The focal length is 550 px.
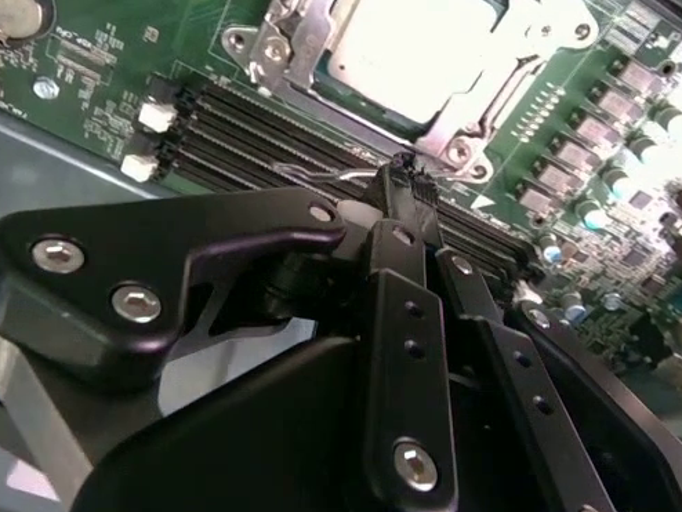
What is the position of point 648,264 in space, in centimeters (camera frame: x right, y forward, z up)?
(12.3, 21.3, -0.3)

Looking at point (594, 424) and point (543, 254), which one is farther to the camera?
point (543, 254)

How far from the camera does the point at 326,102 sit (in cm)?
17.9

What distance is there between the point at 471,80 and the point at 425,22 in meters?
0.02

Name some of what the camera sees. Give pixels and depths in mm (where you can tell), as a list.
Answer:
- cpu [436,17]: 159 mm
- thin wire rod [334,175]
- motherboard [637,135]: 183 mm

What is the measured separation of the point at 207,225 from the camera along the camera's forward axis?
9.2cm

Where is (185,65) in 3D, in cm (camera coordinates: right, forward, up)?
(-5.2, 18.0, 6.3)

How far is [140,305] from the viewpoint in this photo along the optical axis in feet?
0.23

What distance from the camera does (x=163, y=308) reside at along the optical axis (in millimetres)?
73

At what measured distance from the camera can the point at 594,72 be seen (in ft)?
0.56

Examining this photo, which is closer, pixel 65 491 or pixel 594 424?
pixel 65 491

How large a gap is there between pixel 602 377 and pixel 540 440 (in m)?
0.04

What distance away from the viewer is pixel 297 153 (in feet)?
0.64

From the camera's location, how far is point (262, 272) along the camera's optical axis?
10.7cm

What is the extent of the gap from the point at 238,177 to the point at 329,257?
0.334 feet

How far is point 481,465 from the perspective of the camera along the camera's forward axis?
0.257 ft

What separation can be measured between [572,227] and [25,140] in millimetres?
202

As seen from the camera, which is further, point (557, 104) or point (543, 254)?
point (543, 254)
